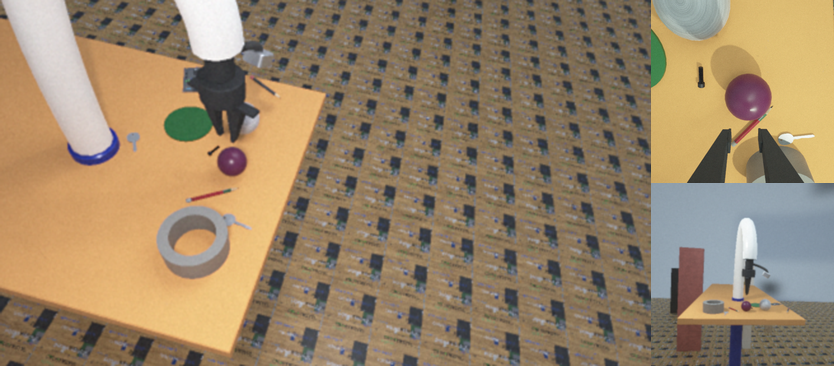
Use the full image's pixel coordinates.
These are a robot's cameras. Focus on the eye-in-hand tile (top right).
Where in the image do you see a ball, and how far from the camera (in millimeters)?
[748, 96], 160 millimeters

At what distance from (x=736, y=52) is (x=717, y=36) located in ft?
0.095

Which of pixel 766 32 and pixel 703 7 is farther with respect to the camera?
pixel 766 32

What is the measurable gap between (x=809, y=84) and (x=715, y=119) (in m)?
0.146

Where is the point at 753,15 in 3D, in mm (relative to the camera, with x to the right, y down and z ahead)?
(12, -85, 173)

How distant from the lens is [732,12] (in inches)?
6.79

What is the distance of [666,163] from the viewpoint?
28.9 cm

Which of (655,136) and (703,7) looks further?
(655,136)

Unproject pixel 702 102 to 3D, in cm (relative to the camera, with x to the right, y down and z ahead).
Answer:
(-5.8, 1.6, 22.7)

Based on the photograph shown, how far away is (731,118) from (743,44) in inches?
4.43

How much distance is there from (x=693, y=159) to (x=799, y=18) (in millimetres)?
280

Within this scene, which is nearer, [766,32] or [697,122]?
[766,32]

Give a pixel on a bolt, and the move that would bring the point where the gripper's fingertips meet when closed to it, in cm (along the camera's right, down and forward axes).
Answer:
(701,77), offset (-5.5, -5.3, 6.9)

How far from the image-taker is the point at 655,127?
25.0 centimetres

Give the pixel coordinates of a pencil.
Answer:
(749,129)

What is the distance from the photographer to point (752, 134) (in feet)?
0.830

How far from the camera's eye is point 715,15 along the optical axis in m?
0.125

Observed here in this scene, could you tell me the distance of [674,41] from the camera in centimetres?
18.8

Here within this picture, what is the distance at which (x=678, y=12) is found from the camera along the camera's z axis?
0.115m

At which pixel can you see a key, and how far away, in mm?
(790, 138), 251 mm

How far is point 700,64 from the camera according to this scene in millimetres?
200
